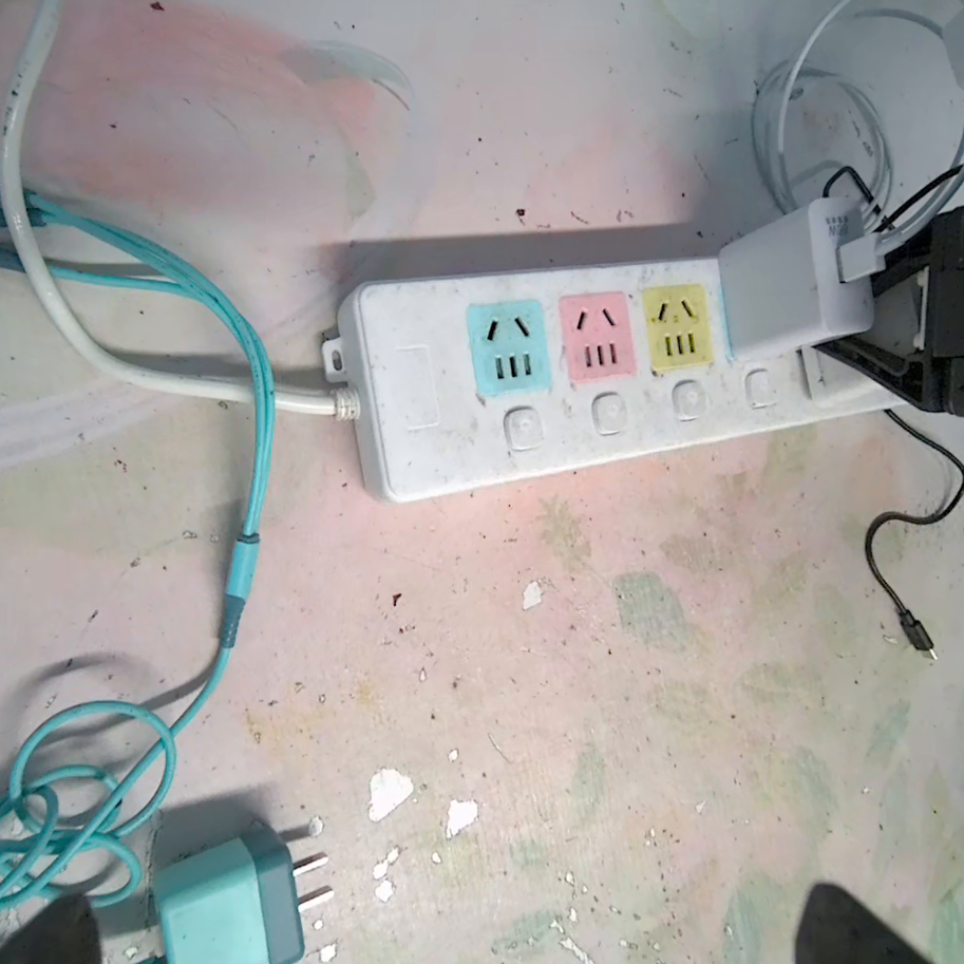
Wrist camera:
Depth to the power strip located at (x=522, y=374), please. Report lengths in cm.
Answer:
28.0 cm
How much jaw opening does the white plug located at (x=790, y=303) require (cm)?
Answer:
4.8 cm
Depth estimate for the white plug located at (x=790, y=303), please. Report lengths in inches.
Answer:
11.2 in
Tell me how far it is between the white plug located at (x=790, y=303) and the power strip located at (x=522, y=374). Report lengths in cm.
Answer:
11.2 cm
